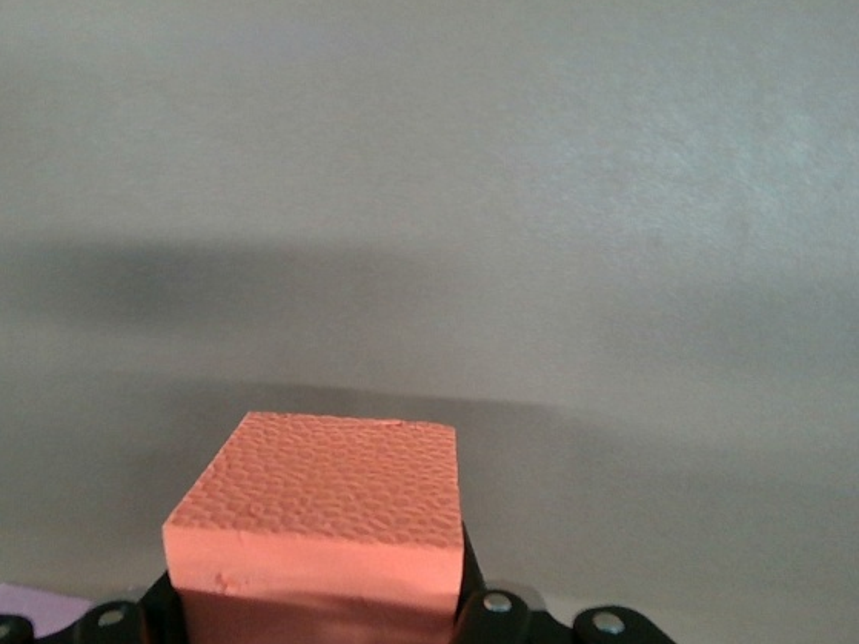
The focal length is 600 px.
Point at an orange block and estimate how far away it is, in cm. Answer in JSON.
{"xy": [321, 547], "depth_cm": 10.9}
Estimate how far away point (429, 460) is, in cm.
14.2
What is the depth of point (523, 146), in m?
0.201
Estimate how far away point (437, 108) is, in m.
0.203
